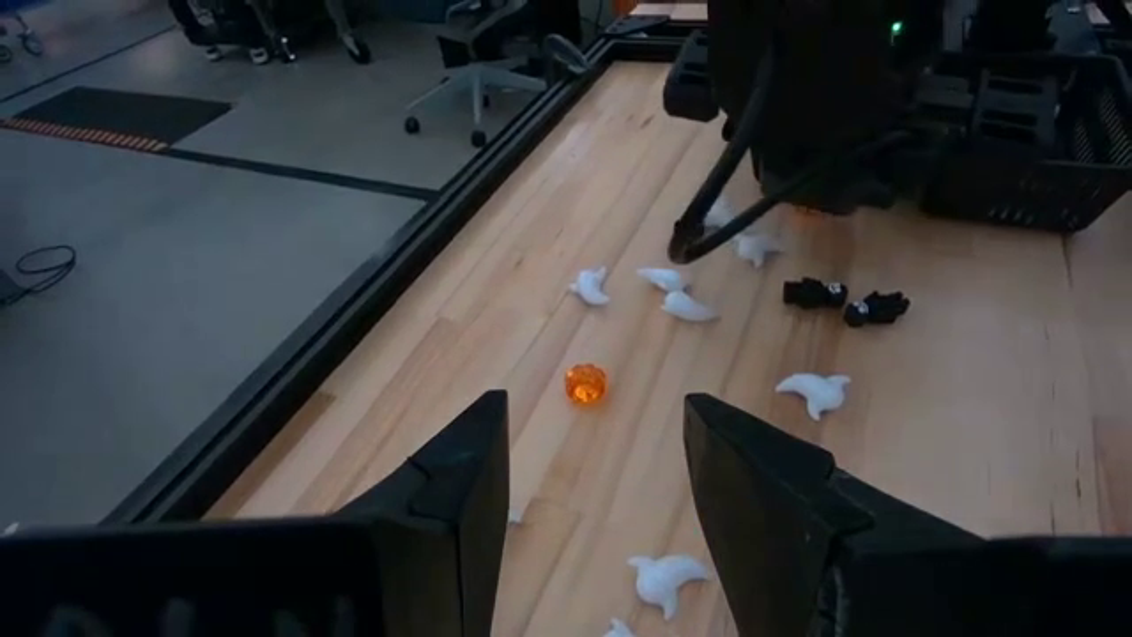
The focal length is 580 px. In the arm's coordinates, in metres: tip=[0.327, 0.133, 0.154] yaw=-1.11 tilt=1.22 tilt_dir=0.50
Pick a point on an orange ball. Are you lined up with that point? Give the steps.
Orange ball: pixel (588, 383)
Spot straight below the gripper: below the image
Offset right in the image ≈ -0.018 m
Offset up in the image ≈ 0.143 m
Image right, in the arm's axes = (cos(yaw), sin(yaw)) = (cos(-1.11), sin(-1.11)) = (0.445, -0.896)
Image up, in the arm's axes = (-sin(yaw), cos(yaw)) = (0.896, 0.445)
Move = offset right × image right + offset up × image up = -0.018 × (0.445, -0.896) + 0.143 × (0.896, 0.445) = (0.120, 0.080) m
Goal = tip + move = (0.327, 0.133) + (0.120, 0.080) = (0.447, 0.213) m
Distance to move = √(0.120² + 0.080²) = 0.144 m
Lined up (within 0.02 m)? 0.144 ≥ 0.02, so no
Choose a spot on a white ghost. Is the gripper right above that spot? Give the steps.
White ghost: pixel (819, 388)
Spot straight below the gripper: below the image
Offset right in the image ≈ 0.098 m
Offset up in the image ≈ 0.126 m
Image right, in the arm's axes = (cos(yaw), sin(yaw)) = (cos(-1.11), sin(-1.11)) = (0.445, -0.896)
Image up, in the arm's axes = (-sin(yaw), cos(yaw)) = (0.896, 0.445)
Move = offset right × image right + offset up × image up = 0.098 × (0.445, -0.896) + 0.126 × (0.896, 0.445) = (0.157, -0.032) m
Goal = tip + move = (0.327, 0.133) + (0.157, -0.032) = (0.484, 0.101) m
Distance to move = √(0.157² + (-0.032)²) = 0.160 m
Lined up (within 0.02 m)? 0.160 ≥ 0.02, so no
